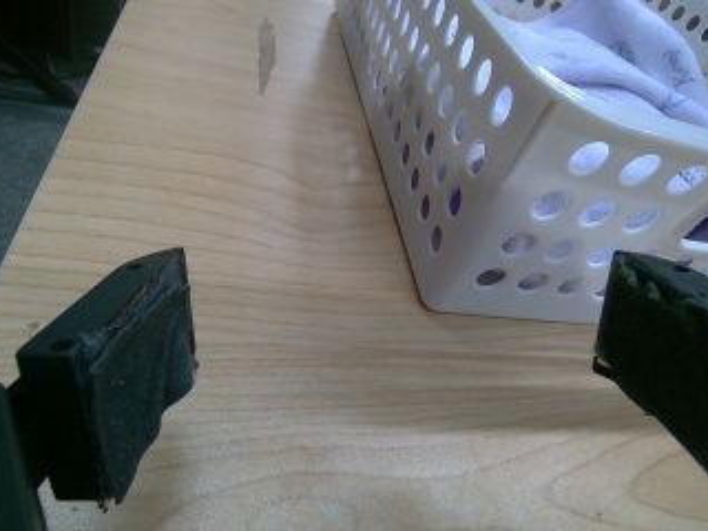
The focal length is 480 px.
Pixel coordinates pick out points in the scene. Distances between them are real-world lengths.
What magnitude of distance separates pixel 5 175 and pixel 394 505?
116.6cm

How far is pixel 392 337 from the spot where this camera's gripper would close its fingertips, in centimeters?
3.9

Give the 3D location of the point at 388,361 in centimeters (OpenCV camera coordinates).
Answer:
(1.0, 2.9, 14.3)

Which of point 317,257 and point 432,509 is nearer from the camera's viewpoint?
point 432,509

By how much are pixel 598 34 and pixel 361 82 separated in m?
0.170

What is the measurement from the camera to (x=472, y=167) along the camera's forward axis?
131 mm

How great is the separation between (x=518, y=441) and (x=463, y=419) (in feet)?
0.056

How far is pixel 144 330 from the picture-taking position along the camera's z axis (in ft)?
0.239

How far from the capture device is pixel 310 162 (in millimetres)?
201

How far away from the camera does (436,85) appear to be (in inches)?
6.09

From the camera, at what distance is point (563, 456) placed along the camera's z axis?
13.7 cm

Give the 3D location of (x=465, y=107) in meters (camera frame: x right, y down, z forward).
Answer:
(0.031, -0.044, 0.135)

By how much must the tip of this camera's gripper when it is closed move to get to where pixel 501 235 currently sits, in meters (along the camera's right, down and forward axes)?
(0.032, -0.016, 0.018)

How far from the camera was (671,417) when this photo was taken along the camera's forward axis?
80 millimetres

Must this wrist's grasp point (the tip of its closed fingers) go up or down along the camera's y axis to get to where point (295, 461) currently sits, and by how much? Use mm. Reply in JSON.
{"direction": "down", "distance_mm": 40}

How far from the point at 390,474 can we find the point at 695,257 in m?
0.108

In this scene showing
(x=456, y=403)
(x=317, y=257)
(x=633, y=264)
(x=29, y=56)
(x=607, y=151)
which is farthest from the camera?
(x=29, y=56)

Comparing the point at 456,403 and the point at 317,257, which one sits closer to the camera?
the point at 456,403

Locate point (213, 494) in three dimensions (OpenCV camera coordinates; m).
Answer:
(-0.031, 0.050, 0.105)

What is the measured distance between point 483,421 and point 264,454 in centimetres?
6.3

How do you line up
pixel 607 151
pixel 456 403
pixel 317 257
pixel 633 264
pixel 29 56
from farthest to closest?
pixel 29 56, pixel 317 257, pixel 456 403, pixel 607 151, pixel 633 264

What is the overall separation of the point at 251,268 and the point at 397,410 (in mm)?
62

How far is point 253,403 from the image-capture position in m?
0.122

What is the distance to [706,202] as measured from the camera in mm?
122

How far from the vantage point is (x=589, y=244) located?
0.454ft

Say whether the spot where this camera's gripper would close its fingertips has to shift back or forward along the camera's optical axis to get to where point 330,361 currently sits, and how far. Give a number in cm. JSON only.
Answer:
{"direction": "forward", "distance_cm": 2.4}

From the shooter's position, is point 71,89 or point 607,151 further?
point 71,89
